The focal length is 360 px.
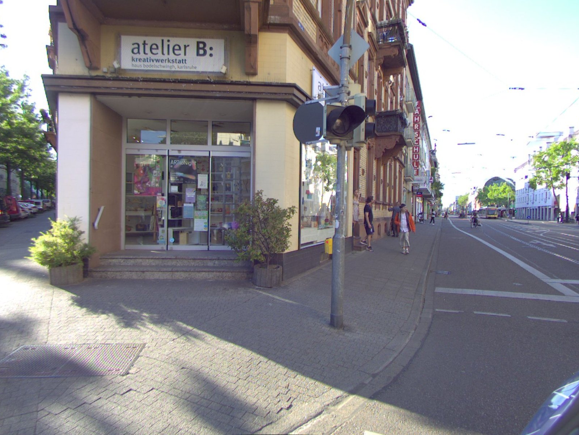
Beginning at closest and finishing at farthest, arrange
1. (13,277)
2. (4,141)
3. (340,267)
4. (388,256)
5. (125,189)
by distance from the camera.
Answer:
(13,277)
(125,189)
(340,267)
(388,256)
(4,141)

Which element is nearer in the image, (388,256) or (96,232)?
(96,232)

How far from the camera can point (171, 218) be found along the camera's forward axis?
8.00 metres

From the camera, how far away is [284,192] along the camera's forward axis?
21.8 feet

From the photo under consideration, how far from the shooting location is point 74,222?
20.5 feet

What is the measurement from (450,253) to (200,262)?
10286 millimetres

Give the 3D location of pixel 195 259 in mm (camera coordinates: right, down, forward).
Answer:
(-1787, 772, 6793)

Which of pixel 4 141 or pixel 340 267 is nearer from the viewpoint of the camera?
pixel 340 267

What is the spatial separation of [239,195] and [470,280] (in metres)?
5.61

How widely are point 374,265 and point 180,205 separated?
4.91 m

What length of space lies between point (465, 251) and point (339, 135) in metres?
11.9

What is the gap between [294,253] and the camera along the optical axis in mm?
7063

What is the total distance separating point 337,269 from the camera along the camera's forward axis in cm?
813

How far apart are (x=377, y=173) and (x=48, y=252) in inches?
583

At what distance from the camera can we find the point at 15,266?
7442 mm

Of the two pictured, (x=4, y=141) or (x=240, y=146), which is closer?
(x=240, y=146)

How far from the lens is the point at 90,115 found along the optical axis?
6233 mm

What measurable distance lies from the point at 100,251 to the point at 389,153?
14.7 metres

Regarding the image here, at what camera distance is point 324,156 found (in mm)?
10669

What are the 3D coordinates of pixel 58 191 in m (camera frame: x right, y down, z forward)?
(-4.06, -0.44, 6.16)

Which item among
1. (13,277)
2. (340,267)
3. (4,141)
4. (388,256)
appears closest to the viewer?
(13,277)

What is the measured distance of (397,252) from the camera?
39.7ft

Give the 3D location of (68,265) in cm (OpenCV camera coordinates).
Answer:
(-366, 76, 583)
